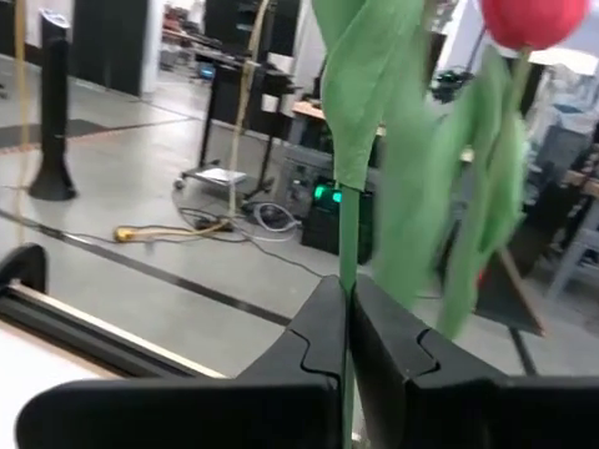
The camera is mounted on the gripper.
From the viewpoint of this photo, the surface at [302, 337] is 6.9 centimeters away.
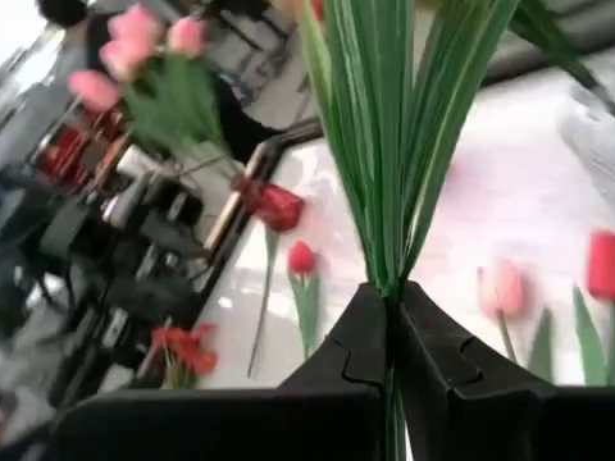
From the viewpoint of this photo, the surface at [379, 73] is 9.2 centimeters away.
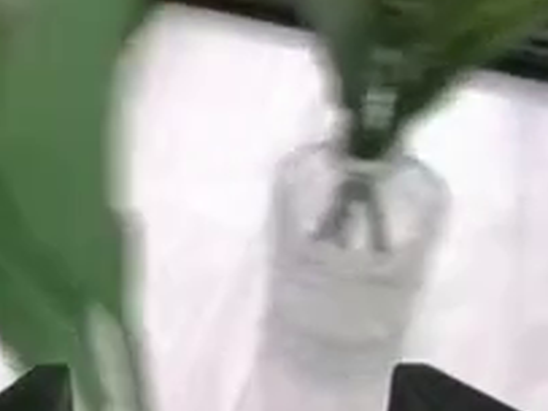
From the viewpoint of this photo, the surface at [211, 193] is 45.0 centimeters away.
